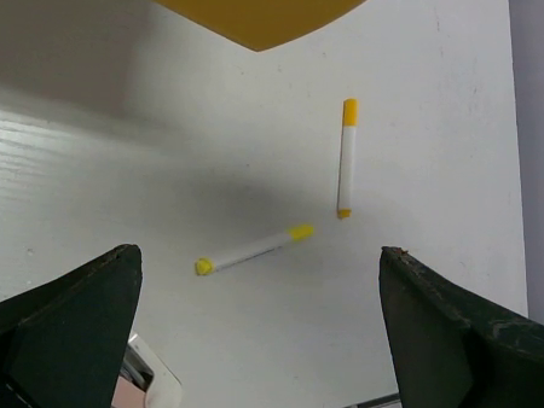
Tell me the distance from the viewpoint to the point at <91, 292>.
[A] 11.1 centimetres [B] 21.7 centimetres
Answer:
[A]
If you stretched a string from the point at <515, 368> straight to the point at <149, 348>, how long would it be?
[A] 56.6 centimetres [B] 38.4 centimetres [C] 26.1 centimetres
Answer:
[C]
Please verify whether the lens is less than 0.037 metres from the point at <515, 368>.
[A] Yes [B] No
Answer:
[B]
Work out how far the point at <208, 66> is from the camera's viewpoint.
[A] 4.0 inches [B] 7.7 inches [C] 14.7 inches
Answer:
[C]
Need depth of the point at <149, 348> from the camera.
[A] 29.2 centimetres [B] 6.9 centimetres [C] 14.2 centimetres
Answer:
[A]
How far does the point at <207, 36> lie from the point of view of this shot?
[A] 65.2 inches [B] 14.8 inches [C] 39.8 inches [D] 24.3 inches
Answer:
[B]
